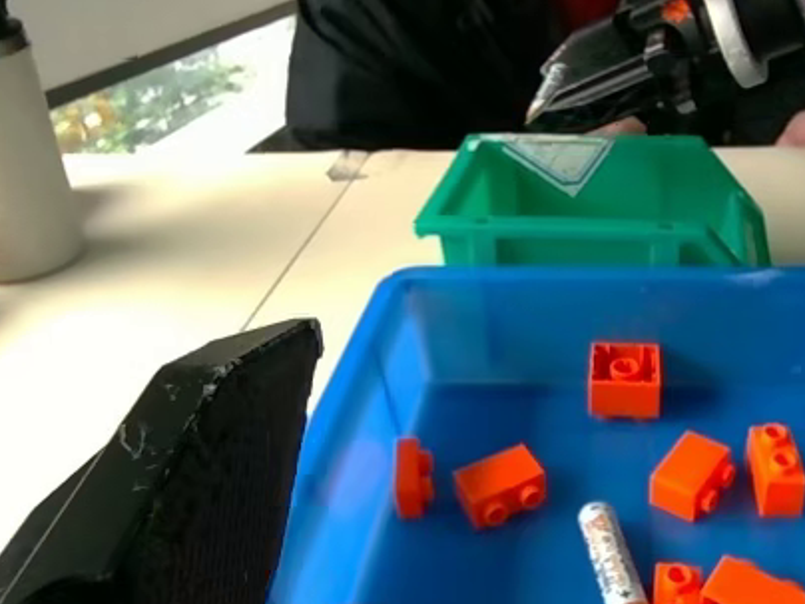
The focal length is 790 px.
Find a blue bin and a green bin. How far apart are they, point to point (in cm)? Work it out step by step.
Blue bin: at (465, 361), depth: about 34.9 cm
Green bin: at (588, 202), depth: about 44.5 cm
Gap in the image plane: about 10.2 cm
Depth gap = 44.5 - 34.9 = 9.6 cm
Total distance = sqrt(gap in the image plane^2 + depth gap^2) = sqrt(10.2^2 + 9.6^2) = 14.0 cm
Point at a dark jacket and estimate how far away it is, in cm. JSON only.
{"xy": [425, 38], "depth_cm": 73.5}
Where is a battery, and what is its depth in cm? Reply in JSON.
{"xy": [624, 597], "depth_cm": 24.4}
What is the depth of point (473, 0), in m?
0.74
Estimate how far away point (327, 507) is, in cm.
24.5
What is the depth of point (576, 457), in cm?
31.5
